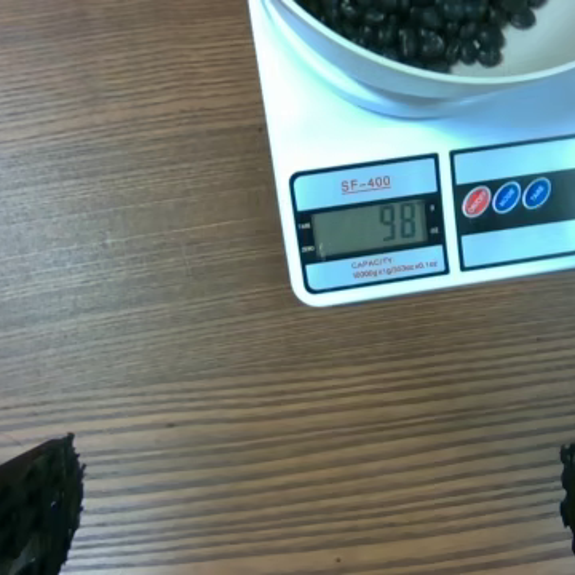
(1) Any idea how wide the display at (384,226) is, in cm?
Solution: 2.0 centimetres
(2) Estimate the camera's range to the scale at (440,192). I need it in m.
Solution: 0.237 metres
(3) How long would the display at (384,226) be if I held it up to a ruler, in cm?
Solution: 5.1 centimetres
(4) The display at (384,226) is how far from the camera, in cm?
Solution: 23.8 centimetres
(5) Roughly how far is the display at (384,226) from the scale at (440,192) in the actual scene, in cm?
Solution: 3.0 centimetres
